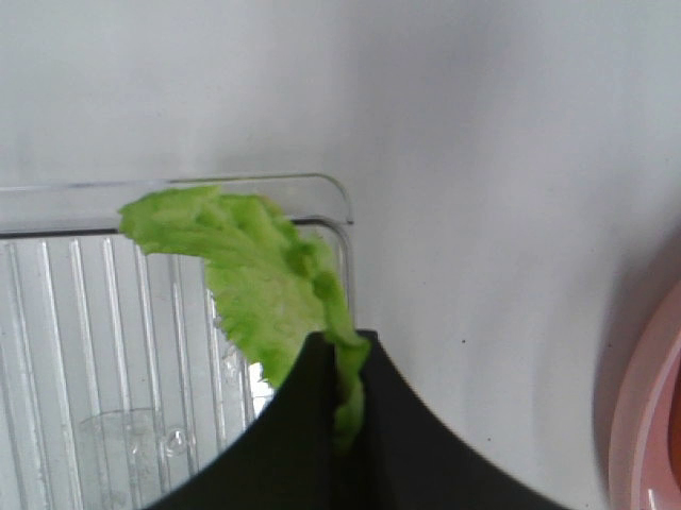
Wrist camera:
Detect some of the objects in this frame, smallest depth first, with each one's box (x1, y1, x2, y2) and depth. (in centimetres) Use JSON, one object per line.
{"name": "pink bowl", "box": [609, 284, 681, 510], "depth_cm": 17.8}
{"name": "clear plastic tray", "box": [0, 175, 351, 510], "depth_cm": 19.1}

